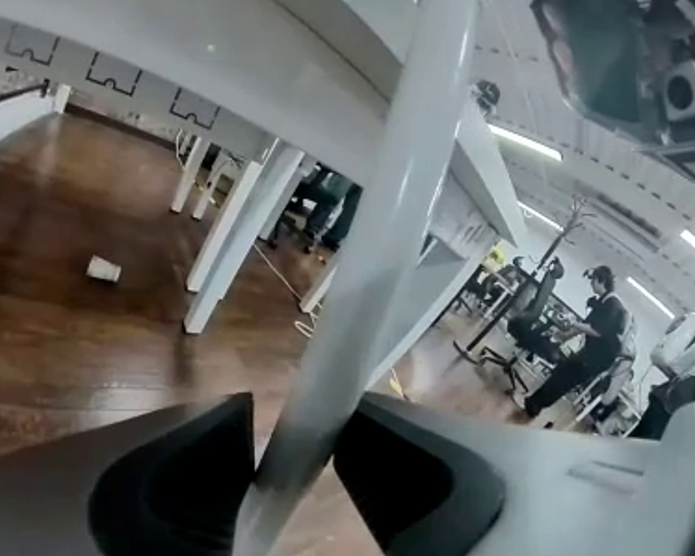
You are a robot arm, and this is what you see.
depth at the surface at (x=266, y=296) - 1362 mm
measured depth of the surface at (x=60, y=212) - 786 mm
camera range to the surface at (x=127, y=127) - 2020 mm
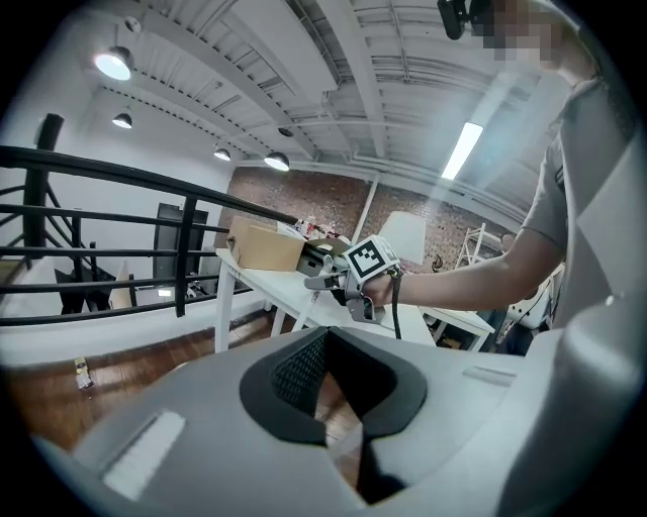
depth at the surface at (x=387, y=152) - 2739 mm
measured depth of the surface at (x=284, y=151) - 4396 mm
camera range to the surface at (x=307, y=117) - 2430 mm
